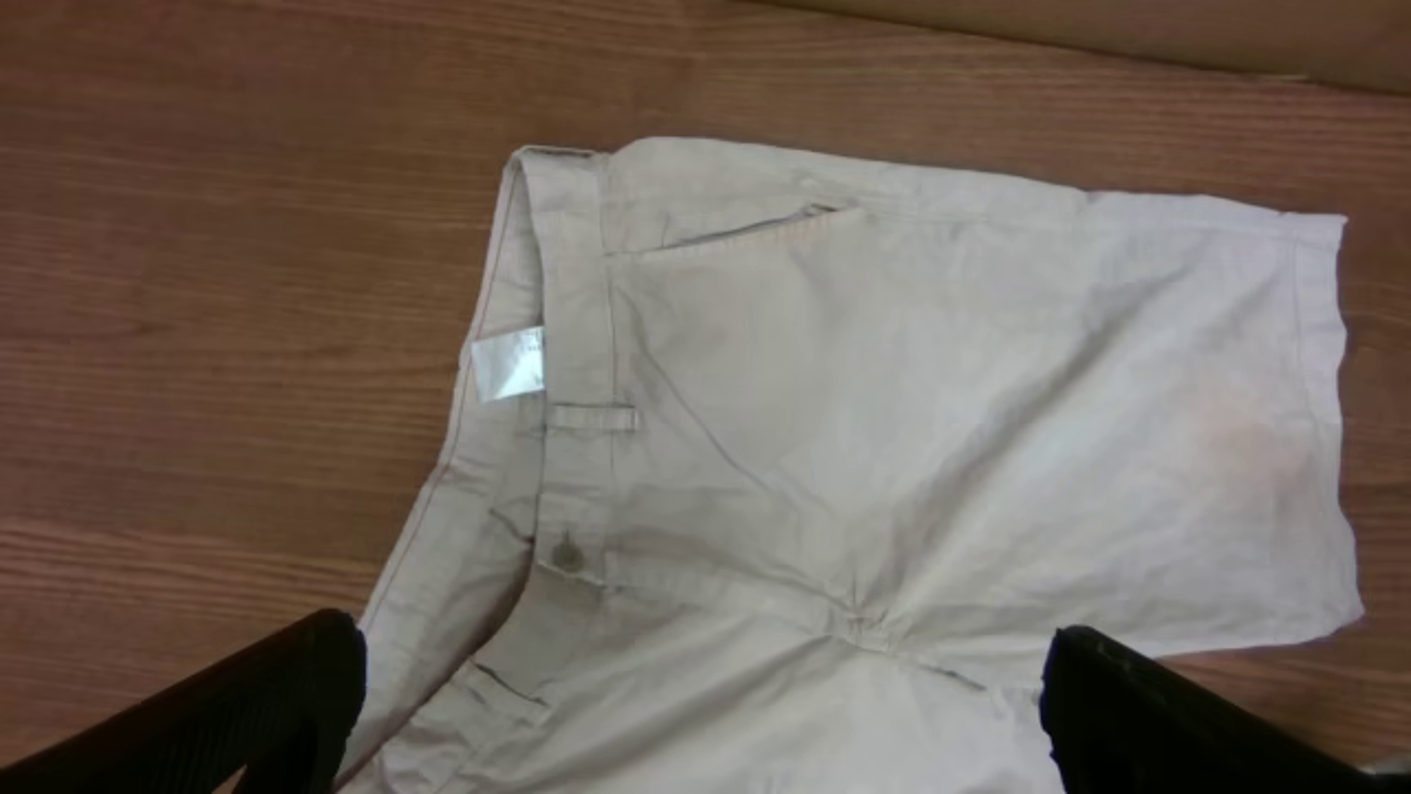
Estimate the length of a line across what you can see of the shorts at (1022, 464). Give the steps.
Real size ≈ 56.0 cm
Edges: (440, 466), (1338, 463)
Size in pixels = √((1338 - 440)² + (466 - 463)²) = 898 px
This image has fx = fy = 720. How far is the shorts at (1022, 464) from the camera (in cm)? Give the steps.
Distance from the camera = focal length × real size / size in pixels = 720 × 56.0 / 898 = 44.9 cm
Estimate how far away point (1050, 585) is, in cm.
43.4
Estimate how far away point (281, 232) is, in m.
0.429
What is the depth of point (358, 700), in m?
0.095
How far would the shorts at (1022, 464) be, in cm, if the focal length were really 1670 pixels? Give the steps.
Distance from the camera = focal length × real size / size in pixels = 1670 × 56.0 / 898 = 104.1 cm
